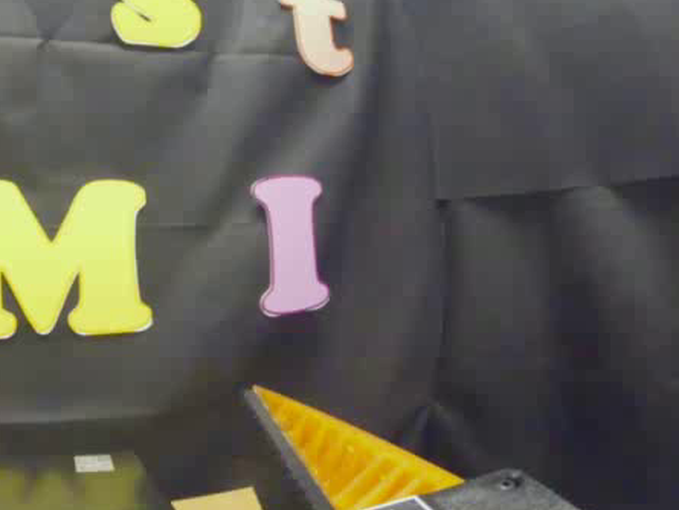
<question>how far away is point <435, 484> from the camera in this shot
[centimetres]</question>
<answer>10.1 cm</answer>
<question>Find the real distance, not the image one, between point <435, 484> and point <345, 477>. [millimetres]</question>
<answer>22 mm</answer>
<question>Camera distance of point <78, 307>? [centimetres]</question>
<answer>72.5 cm</answer>
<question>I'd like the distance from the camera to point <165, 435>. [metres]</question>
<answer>0.810 m</answer>
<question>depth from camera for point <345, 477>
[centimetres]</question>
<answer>10.7 cm</answer>
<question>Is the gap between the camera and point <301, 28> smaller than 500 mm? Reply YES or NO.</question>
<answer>NO</answer>
